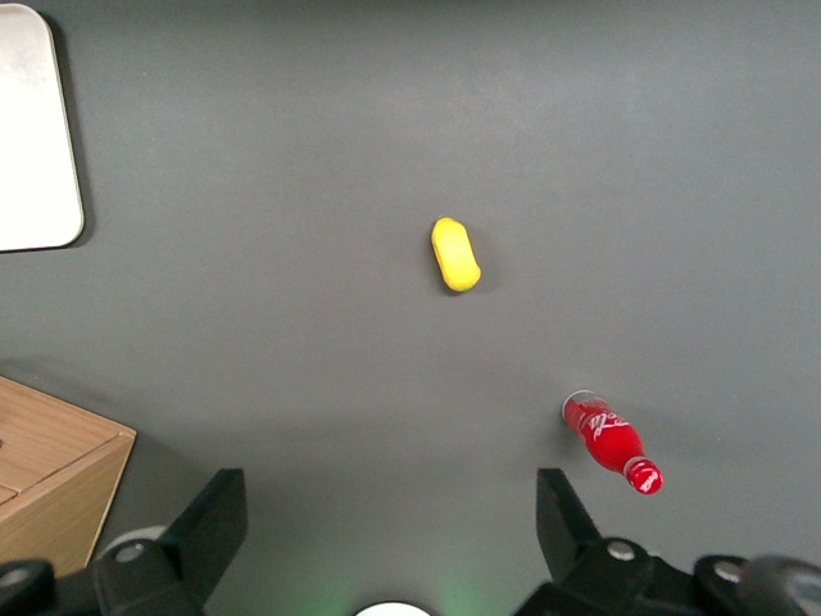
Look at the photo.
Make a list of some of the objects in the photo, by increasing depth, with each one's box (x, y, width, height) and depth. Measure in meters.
red soda bottle: [562, 390, 101, 105]; 0.499 m
wooden box: [0, 377, 136, 198]; 0.516 m
yellow oblong object: [431, 217, 50, 76]; 0.546 m
white rectangular tray: [0, 4, 83, 246]; 0.575 m

